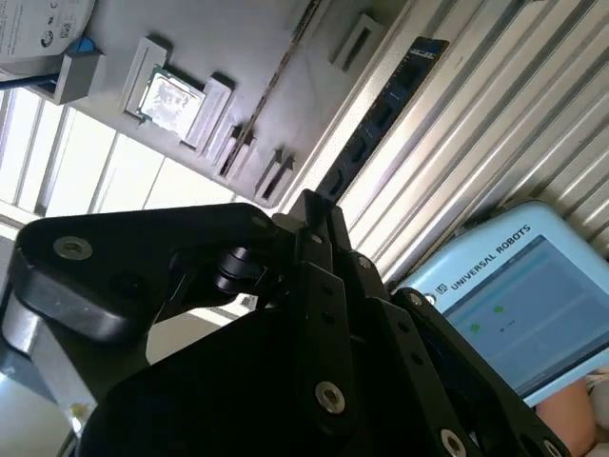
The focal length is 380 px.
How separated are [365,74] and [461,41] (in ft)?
0.229

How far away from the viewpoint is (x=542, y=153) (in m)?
0.303

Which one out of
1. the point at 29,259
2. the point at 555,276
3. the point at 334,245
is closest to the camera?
the point at 29,259

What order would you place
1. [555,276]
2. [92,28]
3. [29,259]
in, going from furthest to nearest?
[555,276] → [92,28] → [29,259]

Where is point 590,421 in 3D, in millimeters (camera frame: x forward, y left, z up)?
(706, -542, -366)

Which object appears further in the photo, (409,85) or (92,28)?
(92,28)

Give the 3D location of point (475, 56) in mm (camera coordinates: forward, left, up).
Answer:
(266, -122, 122)

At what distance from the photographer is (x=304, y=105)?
0.892 ft

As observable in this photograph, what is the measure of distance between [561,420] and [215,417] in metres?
0.879

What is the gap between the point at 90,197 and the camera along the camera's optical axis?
0.314 meters

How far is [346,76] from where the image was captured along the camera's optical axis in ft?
0.863

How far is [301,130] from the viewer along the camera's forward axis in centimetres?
28.1

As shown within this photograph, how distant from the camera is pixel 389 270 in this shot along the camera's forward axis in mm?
356

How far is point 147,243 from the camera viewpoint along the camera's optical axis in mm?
83

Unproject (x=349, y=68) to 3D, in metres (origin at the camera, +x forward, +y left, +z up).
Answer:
(0.256, -0.031, 0.109)

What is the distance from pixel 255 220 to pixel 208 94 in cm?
18.2

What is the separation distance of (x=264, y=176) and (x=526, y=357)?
1.041ft

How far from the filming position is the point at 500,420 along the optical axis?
0.081 m

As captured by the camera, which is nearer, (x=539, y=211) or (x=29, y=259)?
(x=29, y=259)

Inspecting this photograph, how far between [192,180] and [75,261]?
0.813 feet

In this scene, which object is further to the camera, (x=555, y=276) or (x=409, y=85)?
(x=555, y=276)

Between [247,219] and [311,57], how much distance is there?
187 mm

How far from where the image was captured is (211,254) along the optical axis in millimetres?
96
